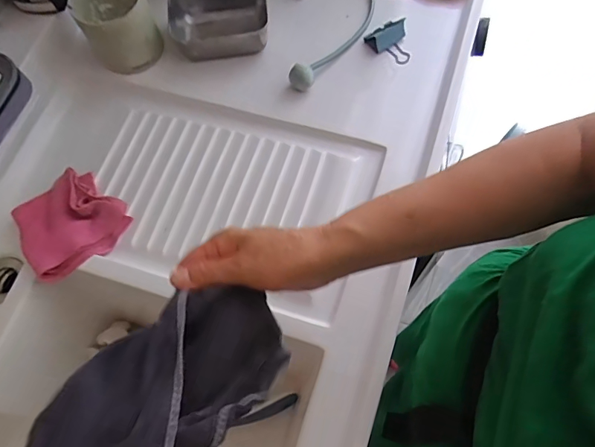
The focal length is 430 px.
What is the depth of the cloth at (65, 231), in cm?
54.3
